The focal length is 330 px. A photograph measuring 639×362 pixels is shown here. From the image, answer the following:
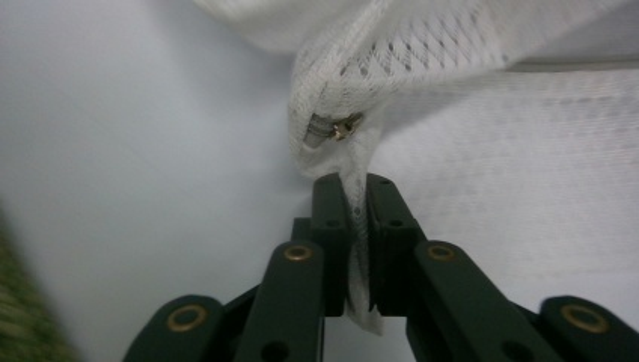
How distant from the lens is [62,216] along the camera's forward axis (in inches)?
4.18

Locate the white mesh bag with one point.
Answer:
(392, 68)

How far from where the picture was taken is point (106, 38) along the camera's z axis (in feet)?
0.368

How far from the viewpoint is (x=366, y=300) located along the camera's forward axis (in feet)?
0.265

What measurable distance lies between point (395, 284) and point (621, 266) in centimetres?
12.4

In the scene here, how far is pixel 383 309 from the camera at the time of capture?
73 millimetres

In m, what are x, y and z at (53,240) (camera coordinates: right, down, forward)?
(-0.086, 0.019, 0.105)

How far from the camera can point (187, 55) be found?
115 millimetres

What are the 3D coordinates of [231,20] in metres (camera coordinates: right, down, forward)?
(-0.029, -0.053, 0.107)

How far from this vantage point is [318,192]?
88 mm

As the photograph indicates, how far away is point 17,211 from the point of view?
104 mm

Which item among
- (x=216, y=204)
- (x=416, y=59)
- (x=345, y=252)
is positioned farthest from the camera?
(x=216, y=204)

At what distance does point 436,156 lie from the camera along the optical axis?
0.113m

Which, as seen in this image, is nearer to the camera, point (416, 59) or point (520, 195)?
point (416, 59)

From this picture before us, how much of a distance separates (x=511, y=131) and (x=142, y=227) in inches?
5.26

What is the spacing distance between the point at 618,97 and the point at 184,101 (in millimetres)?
160

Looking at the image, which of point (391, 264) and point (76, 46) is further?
point (76, 46)
